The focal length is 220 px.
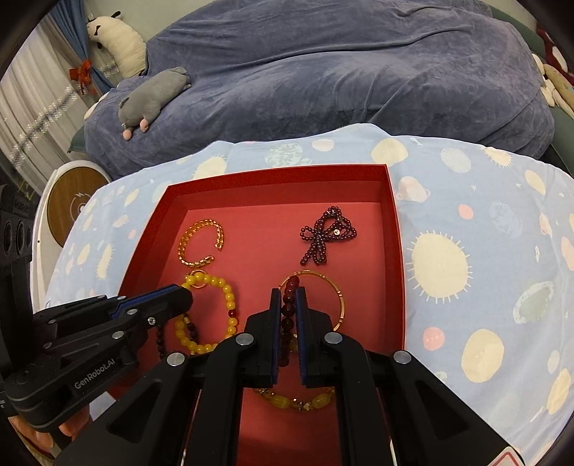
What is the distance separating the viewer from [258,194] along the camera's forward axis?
0.228m

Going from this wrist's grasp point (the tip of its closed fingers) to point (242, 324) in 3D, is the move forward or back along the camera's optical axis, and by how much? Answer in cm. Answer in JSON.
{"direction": "forward", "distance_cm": 5.0}

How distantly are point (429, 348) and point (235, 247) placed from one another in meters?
0.199

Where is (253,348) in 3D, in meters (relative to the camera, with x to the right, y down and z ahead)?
(-0.013, 0.040, 0.076)

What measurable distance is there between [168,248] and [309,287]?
0.570 feet

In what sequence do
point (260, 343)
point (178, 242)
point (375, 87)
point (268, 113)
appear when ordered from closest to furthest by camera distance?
point (260, 343) < point (178, 242) < point (375, 87) < point (268, 113)

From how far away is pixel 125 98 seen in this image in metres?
0.659

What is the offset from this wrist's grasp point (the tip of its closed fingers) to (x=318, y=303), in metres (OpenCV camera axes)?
(0.023, 0.013, 0.044)

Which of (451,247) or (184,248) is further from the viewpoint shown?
(184,248)

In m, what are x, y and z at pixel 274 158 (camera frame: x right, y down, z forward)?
(-0.018, -0.111, 0.284)

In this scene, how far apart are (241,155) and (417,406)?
0.333m

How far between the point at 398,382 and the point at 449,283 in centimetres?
13.9

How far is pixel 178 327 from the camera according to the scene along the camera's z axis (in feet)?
0.602

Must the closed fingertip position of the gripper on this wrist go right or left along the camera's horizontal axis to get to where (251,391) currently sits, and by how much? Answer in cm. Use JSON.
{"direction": "left", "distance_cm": 3.0}

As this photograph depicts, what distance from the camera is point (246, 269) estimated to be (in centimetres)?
20.7

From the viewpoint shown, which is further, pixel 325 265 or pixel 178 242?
pixel 178 242

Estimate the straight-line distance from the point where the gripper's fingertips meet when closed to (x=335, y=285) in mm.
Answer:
59

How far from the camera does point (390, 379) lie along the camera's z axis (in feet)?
0.201

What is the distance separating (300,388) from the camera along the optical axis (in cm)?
14.0

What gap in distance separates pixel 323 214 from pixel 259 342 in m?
0.150

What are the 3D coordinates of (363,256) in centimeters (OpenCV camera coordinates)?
(6.4, 1.3, 18.3)

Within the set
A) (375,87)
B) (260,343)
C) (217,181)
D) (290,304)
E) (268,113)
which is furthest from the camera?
(268,113)

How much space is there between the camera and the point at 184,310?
14.6 centimetres

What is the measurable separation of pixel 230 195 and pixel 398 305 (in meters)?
0.197

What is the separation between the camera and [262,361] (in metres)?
0.070

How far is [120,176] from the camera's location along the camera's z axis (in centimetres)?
93.5

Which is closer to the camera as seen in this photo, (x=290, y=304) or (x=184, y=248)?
(x=290, y=304)
